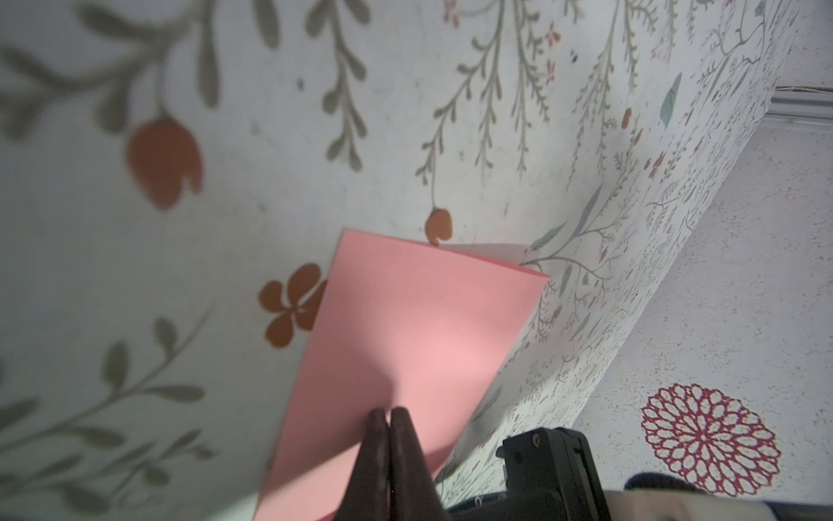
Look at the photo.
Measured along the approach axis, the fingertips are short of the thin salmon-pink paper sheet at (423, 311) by 1 centimetre.
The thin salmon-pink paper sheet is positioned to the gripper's right.
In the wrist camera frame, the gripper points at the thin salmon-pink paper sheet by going up.
